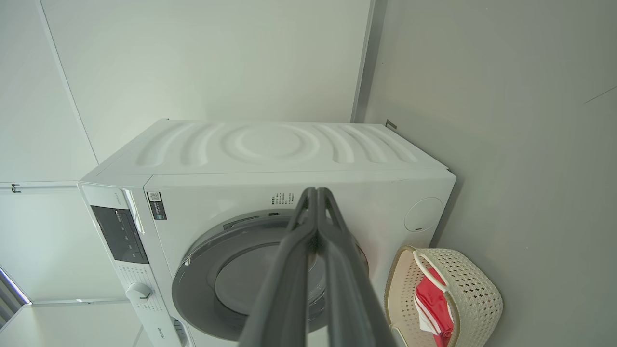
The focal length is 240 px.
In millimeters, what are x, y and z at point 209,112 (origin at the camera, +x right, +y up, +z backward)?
(-395, 325, -951)

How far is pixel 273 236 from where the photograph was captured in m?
0.500

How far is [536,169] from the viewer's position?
1.205ft

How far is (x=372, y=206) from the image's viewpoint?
1.697 ft

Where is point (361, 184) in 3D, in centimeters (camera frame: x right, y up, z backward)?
(11.0, 1.7, -49.0)

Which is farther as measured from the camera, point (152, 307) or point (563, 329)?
point (152, 307)

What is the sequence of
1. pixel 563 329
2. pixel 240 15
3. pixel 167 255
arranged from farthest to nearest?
pixel 240 15, pixel 167 255, pixel 563 329

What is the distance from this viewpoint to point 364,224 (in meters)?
0.542

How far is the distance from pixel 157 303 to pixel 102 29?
2.907ft

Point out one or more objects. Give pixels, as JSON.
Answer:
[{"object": "machine", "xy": [289, 149]}]

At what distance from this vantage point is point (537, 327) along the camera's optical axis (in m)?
0.380

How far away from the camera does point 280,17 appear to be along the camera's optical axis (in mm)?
809

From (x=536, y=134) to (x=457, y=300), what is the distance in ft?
0.978

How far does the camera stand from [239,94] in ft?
3.076

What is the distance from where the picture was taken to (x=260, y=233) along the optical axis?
0.490 m

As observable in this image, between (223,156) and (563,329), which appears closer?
(563,329)

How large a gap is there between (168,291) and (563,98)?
0.834 m

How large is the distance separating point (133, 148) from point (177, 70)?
42.9 centimetres
